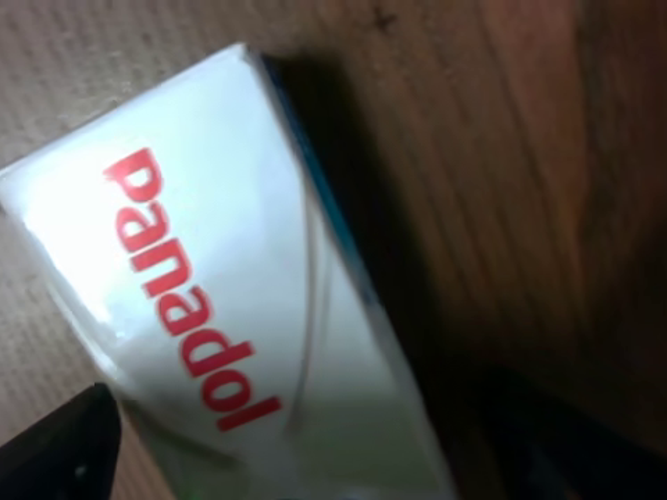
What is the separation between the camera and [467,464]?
0.353 feet

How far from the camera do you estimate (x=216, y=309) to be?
0.07m

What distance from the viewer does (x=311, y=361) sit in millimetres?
75

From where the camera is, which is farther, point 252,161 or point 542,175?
point 542,175

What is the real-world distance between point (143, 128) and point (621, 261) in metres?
0.09

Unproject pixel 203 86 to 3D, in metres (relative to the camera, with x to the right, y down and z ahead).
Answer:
(-0.019, -0.024, 0.065)

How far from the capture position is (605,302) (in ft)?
0.31

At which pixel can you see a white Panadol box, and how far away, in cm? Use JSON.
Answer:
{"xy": [203, 278], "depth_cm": 7.1}

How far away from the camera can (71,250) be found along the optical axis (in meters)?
0.07

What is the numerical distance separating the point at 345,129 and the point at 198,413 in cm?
5.9

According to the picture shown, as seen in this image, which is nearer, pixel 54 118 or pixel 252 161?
pixel 252 161

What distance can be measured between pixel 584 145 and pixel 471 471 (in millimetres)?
75

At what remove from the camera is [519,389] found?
8.5 cm

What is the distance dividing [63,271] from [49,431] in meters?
0.03

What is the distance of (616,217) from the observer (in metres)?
0.09

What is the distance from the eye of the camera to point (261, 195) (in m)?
0.07

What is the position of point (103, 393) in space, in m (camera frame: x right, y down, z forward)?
(-0.045, 0.028, 0.083)
